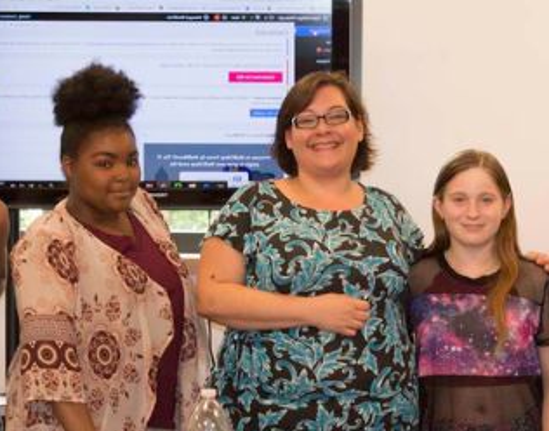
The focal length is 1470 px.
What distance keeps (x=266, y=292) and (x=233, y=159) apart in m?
1.43

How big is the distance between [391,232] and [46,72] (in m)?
1.70

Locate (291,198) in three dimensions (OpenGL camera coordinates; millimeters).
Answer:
(42, 42, -3750)

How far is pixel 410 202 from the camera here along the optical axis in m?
5.03

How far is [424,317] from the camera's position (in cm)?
380

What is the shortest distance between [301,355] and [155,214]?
2.33 feet

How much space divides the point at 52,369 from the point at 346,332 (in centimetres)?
72

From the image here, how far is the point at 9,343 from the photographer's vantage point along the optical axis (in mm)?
4826

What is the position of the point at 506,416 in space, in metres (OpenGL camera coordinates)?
(0.59, -0.51, -3.71)

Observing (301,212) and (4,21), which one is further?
(4,21)

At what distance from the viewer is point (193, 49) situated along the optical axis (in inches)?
196

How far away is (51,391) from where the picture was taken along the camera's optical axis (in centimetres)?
358

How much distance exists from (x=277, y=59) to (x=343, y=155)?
1272 millimetres

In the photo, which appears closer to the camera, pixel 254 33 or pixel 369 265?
pixel 369 265

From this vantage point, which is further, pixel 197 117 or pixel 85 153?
pixel 197 117

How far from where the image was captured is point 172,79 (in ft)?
16.4

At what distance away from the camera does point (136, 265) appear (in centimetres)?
380

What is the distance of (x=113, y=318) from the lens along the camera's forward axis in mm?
3702

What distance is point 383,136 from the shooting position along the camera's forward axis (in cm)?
504

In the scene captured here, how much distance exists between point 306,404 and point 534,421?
609 millimetres

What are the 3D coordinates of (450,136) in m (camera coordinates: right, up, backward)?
(0.60, 0.27, -5.00)
